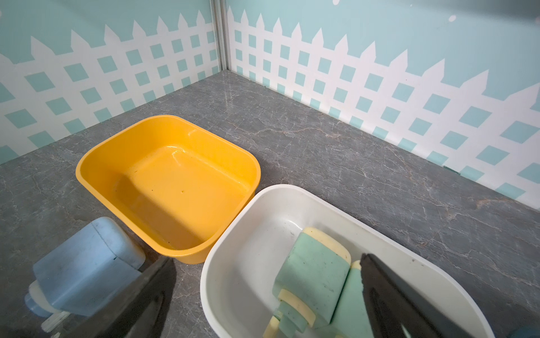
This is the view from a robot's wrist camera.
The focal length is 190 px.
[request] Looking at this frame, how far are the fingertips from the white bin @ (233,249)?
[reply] About 14.9 centimetres from the white bin @ (233,249).
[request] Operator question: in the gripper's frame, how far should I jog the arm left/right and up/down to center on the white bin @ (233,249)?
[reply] Shift 4.1 centimetres left and 10.2 centimetres down.
